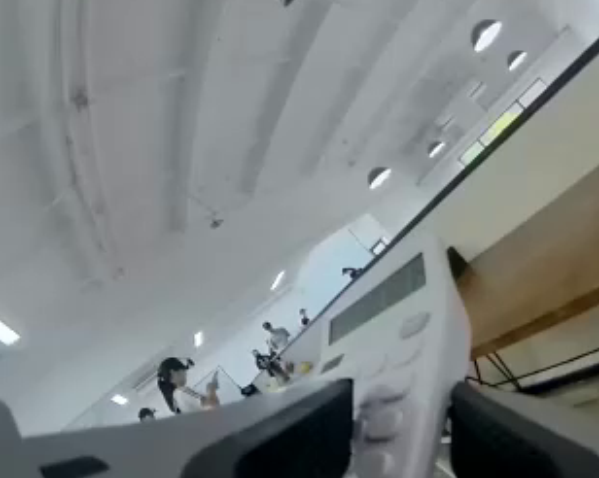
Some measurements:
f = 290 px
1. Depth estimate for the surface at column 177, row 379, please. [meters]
2.23 metres
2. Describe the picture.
A tilted view from a gripper with dark fingertips around a white calculator, with people in the background of a large room with a high pale ceiling and lights.
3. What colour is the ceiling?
White or light grey
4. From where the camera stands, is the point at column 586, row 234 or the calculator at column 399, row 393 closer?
The calculator
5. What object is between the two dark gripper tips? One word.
Calculator
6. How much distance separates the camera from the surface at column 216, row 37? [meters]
2.73 metres
